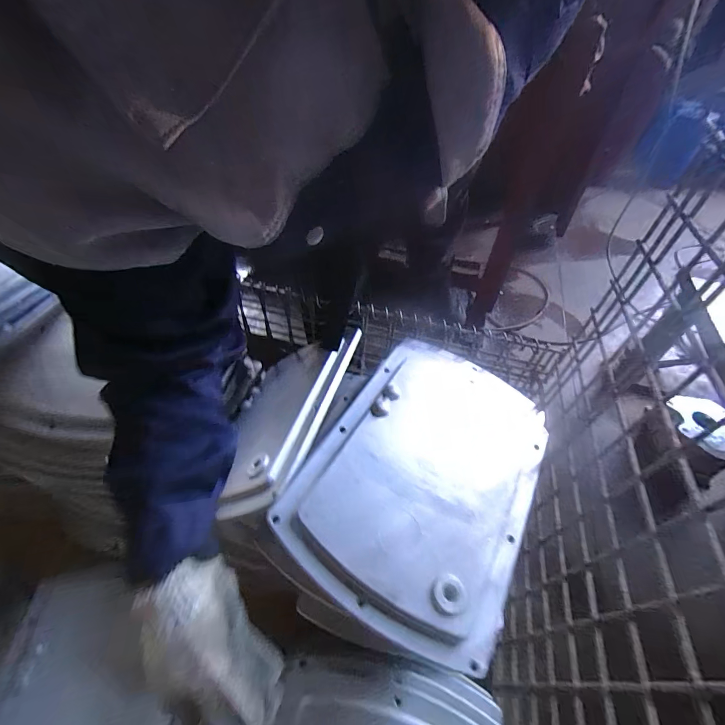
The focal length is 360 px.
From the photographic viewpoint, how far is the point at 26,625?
0.56m

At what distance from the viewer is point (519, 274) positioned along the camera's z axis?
66.85 inches

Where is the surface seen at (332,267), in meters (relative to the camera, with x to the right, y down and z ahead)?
(-0.053, -0.166, 0.637)

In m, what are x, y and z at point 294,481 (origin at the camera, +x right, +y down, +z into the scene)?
(-0.083, 0.146, 0.442)

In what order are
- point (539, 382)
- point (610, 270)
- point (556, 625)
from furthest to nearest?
point (610, 270) > point (539, 382) > point (556, 625)

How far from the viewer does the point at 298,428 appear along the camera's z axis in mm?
511

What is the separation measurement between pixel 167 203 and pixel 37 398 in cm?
53.4

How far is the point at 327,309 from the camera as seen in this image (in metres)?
0.67

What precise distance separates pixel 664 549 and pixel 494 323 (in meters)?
1.22

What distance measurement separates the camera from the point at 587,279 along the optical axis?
5.675 feet

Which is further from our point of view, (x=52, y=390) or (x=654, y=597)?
(x=52, y=390)

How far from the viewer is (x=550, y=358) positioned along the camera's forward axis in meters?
0.63

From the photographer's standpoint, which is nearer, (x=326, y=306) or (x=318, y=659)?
(x=318, y=659)

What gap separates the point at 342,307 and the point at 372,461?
30.2cm

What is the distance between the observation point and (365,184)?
59.2cm

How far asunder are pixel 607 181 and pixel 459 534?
6.550ft

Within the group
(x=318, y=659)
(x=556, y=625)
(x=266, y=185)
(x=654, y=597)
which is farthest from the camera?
(x=318, y=659)

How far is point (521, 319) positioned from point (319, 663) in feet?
4.57

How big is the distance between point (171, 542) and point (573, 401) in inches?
19.92

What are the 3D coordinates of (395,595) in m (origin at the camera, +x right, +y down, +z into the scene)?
(0.034, 0.242, 0.377)

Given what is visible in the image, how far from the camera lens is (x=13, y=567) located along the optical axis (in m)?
0.66

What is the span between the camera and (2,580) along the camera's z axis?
638mm

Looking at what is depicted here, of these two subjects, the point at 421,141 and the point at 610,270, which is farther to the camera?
the point at 610,270
